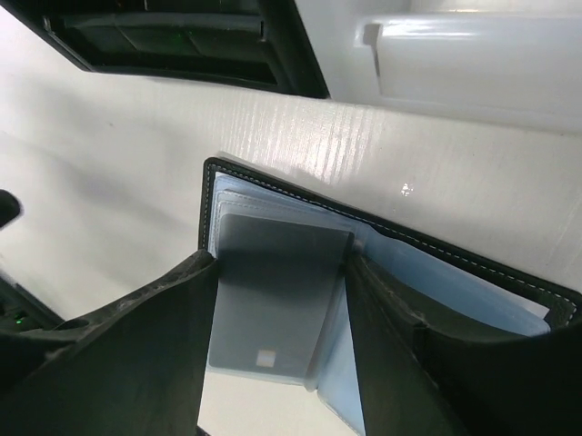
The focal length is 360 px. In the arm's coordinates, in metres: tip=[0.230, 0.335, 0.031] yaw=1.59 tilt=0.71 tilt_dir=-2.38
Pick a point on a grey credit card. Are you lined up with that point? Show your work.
Grey credit card: at (279, 267)
Where the gripper would land if lowered vertically: (282, 259)
Offset right in the picture: about 0.000 m
Offset up in the picture: about -0.003 m
Picture right, in the arm's axes = (cos(yaw), sin(yaw)) = (cos(1.59), sin(1.59)) = (-0.019, 1.000)
Picture up, in the arm's axes = (-sin(yaw), cos(yaw)) = (-1.000, -0.019)
Move = offset right * picture right + offset up * picture up = 0.000 * (-0.019, 1.000) + (-0.003) * (-1.000, -0.019) = (0.003, 0.000) m
Target = tip + move = (0.230, 0.335) + (0.003, 0.000) = (0.233, 0.335) m
Length of the move = sqrt(0.003^2 + 0.000^2) = 0.003 m
Lined up (within 0.02 m)? 0.003 < 0.02, so yes
